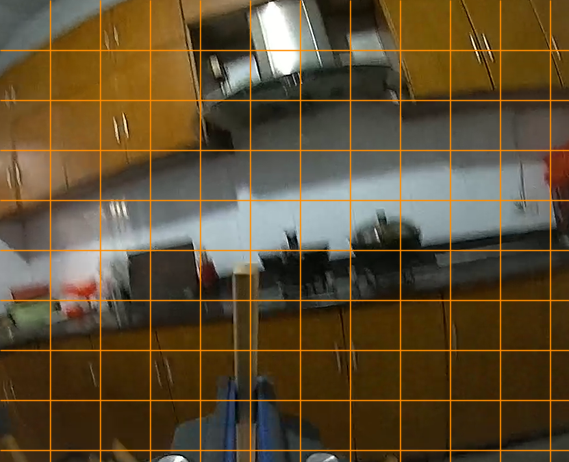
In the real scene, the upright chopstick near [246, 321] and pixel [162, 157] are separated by 1.88 metres, point to point.
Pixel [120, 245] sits 2.27 metres from the camera.
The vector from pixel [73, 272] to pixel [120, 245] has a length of 0.43 metres.
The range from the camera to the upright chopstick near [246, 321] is 0.10 metres.
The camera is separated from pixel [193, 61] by 1.74 metres.
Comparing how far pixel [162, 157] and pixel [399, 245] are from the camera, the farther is pixel [162, 157].
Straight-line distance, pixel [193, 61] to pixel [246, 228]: 0.90 metres.
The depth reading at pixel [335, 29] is 1.98 metres.
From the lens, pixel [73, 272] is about 2.35 metres away.
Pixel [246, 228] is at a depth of 2.10 metres.
